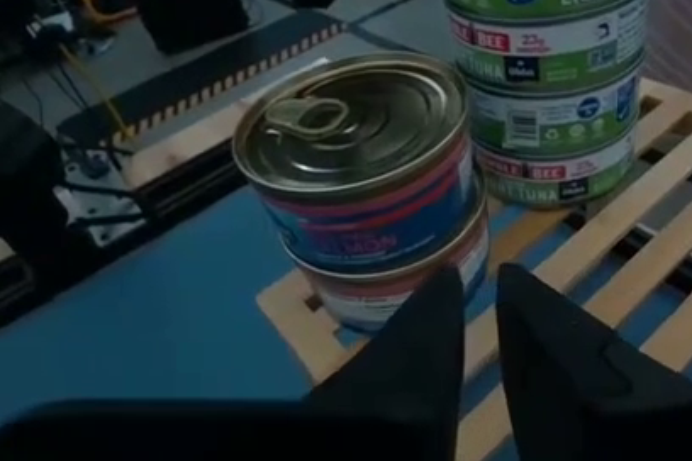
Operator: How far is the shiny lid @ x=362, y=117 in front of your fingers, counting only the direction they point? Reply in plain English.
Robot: In the pointing direction, the distance still to close between the jaws and the shiny lid @ x=362, y=117 is 9.8cm.
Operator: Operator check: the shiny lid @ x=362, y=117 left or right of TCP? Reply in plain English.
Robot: The lateral correction needed for the shiny lid @ x=362, y=117 is to the left.
